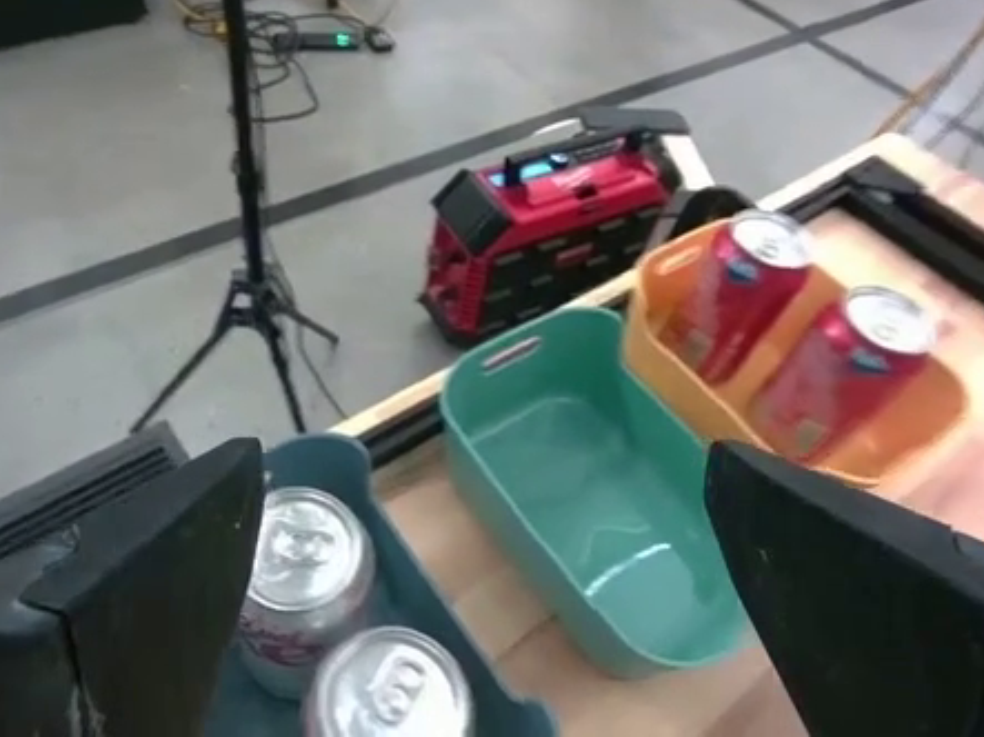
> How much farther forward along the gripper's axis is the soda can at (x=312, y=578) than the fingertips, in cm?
14.6 centimeters
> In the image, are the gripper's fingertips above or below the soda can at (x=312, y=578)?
Above
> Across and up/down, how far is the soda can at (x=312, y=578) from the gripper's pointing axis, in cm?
5.6 centimeters to the left and 13.4 centimeters down
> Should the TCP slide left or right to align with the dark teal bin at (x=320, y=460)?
Left
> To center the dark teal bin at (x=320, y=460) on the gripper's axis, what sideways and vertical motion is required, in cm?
6.7 centimeters to the left and 13.8 centimeters down
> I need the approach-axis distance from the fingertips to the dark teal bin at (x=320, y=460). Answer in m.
0.250 meters
